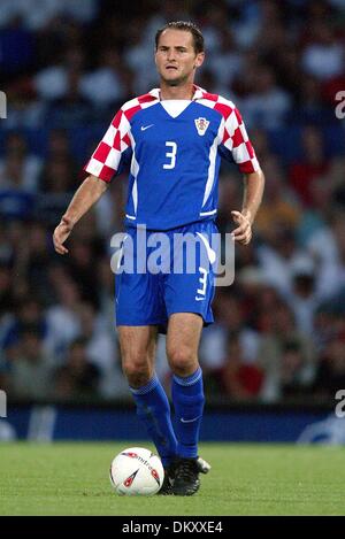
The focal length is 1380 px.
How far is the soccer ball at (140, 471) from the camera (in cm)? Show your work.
Edges: (109, 471), (163, 471)
True size ≈ 27.9 cm
Size in pixels = 163 − 109 = 54 px
Distance = focal length × true size / size in pixels = 1380 × 27.9 / 54 = 713.0 cm
